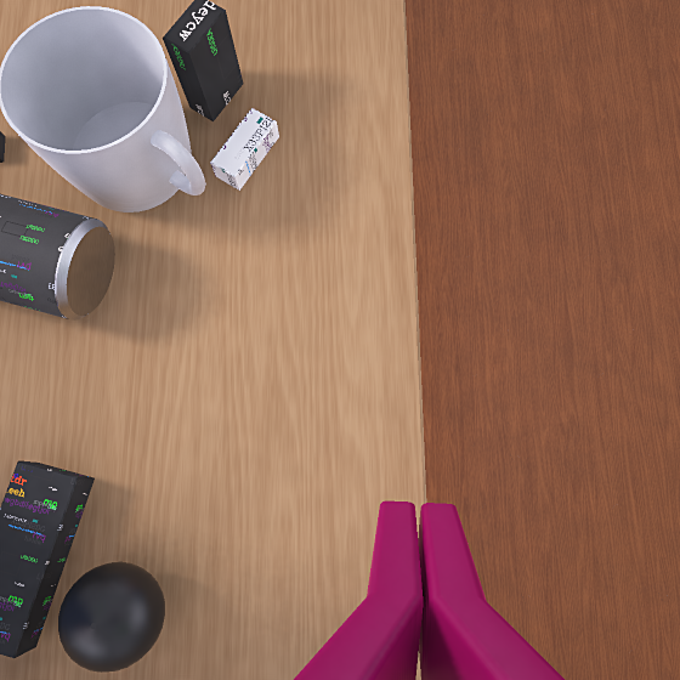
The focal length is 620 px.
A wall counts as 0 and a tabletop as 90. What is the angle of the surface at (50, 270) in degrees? 67
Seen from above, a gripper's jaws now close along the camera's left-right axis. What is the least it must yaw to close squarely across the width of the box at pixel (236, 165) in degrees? 34
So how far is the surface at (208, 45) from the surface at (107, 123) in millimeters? 102
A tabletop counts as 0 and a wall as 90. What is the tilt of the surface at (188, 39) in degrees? 1
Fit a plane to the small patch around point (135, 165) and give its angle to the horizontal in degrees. 87
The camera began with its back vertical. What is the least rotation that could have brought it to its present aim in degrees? 76
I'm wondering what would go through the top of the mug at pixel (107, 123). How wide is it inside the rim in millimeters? 95
